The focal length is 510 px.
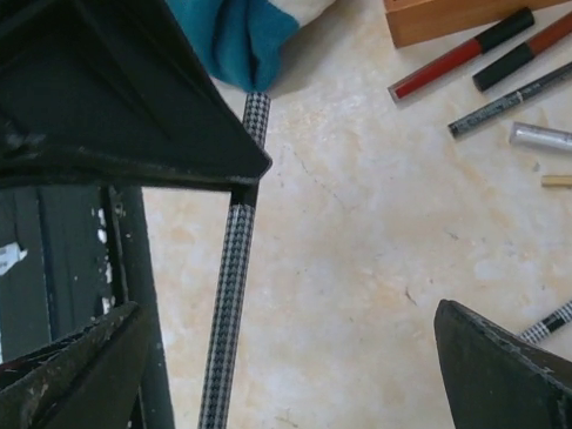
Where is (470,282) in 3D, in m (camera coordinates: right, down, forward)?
(0.122, 0.045, 0.329)

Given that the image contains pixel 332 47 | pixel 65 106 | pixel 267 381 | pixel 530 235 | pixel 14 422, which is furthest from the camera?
pixel 332 47

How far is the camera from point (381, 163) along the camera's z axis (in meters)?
0.363

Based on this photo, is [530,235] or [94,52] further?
[530,235]

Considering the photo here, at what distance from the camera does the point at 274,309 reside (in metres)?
0.370

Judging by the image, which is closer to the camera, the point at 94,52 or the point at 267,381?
the point at 94,52

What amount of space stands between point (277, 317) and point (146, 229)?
13.8 centimetres

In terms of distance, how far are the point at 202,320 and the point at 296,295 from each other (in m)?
0.078

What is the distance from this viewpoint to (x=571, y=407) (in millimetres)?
75

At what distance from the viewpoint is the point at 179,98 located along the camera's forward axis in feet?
0.547

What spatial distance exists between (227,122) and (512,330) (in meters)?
0.240

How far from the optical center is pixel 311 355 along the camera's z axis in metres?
0.355

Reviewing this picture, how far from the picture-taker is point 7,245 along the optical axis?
1.489ft

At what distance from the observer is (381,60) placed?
377 mm

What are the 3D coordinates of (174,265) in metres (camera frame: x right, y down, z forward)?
(-0.088, 0.040, 0.404)

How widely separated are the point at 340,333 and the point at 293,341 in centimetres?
3.5

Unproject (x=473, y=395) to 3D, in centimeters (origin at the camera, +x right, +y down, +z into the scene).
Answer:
(4.4, 4.2, 11.4)

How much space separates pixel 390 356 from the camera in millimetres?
337

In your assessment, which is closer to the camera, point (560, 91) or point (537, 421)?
point (537, 421)

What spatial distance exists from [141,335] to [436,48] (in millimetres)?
305

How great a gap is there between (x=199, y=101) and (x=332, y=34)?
25.2cm

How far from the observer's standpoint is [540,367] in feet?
0.300

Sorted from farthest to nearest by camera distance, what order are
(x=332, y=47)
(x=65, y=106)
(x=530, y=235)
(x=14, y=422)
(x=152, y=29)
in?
(x=332, y=47) > (x=530, y=235) > (x=152, y=29) > (x=65, y=106) > (x=14, y=422)
